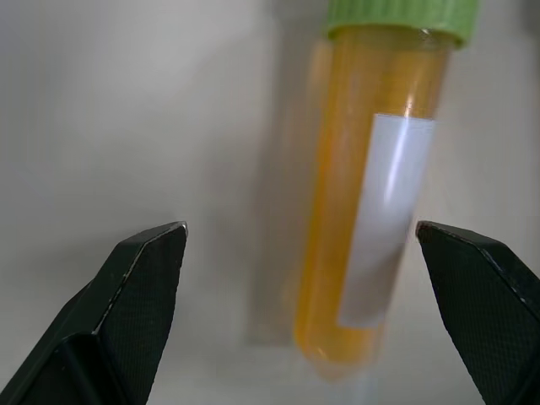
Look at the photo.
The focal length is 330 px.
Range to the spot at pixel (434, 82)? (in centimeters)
Close to 8.2cm.
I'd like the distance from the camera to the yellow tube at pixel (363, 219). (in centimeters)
I'd estimate 8.8cm.
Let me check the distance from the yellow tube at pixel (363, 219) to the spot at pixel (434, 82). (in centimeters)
About 3.8cm apart.
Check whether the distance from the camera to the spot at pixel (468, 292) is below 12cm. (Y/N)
Y
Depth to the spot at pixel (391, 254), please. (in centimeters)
9.1cm.
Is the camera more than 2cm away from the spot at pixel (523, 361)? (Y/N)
Y
